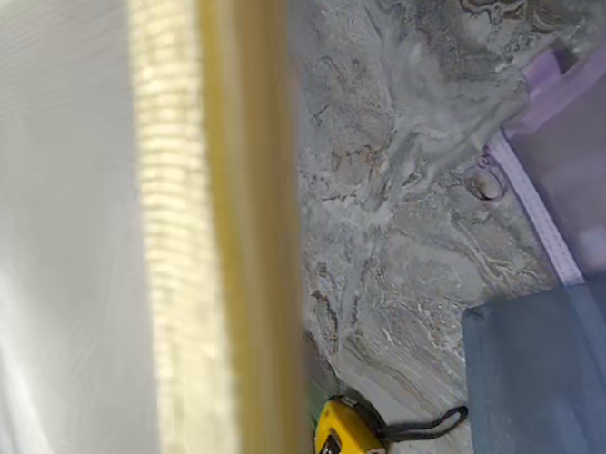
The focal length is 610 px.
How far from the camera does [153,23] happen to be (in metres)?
0.049

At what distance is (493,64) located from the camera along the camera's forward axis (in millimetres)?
393

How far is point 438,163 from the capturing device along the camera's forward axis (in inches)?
16.95

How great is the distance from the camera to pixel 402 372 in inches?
18.12

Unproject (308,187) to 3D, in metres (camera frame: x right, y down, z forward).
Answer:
(-0.002, -0.034, 0.567)

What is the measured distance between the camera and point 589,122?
0.343m

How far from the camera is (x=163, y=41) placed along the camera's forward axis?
0.161 ft

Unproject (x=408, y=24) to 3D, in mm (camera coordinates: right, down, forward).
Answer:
(67, -133, 455)

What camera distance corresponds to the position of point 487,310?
39.5 cm

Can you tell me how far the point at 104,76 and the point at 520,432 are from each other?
36.6 centimetres

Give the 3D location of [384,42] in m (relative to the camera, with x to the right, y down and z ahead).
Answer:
(0.054, -0.128, 0.476)

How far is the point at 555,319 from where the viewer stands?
0.357 meters

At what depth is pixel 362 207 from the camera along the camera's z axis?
0.498 m

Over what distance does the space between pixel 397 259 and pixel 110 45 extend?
0.418 metres
